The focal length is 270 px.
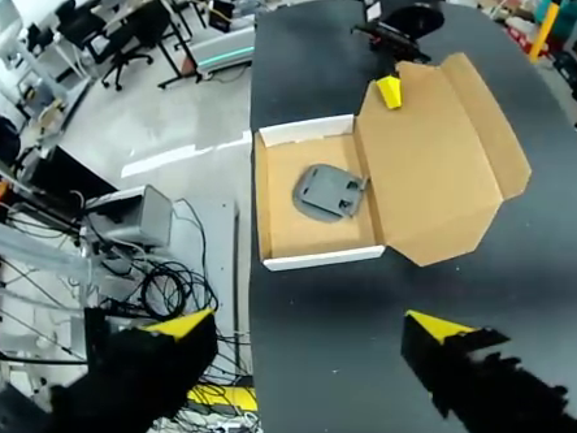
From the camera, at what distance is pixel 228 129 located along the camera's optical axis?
146.9 centimetres

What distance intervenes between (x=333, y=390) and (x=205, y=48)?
1.806 meters

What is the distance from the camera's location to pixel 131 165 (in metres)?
1.554

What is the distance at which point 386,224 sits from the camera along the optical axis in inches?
12.02

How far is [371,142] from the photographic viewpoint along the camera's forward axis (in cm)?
34.3

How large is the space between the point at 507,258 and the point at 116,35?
3.038 meters

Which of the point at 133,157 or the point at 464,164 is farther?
the point at 133,157

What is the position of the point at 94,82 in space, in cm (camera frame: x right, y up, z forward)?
(-229.0, 151.9, 227.6)

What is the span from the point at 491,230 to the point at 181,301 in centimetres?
107.1

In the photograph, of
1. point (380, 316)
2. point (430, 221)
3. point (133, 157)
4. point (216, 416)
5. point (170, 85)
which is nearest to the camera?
point (430, 221)

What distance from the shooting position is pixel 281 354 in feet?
1.026

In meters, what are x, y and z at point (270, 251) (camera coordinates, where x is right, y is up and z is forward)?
(-0.023, -0.046, 0.355)

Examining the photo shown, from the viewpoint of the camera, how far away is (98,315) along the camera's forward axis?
0.771m

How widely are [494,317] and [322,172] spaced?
0.315 metres

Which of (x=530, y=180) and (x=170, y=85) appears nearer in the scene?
(x=530, y=180)

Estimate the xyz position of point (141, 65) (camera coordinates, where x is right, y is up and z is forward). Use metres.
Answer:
(-1.468, 1.449, 2.075)

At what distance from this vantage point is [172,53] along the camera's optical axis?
200.7cm

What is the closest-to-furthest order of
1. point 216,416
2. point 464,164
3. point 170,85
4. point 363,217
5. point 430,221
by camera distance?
point 464,164 < point 430,221 < point 363,217 < point 216,416 < point 170,85

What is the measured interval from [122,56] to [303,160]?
268.8cm

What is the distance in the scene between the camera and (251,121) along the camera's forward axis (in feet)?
1.493

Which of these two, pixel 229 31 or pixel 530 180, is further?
pixel 229 31

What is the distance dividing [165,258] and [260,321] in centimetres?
93.6

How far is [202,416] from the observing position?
936mm
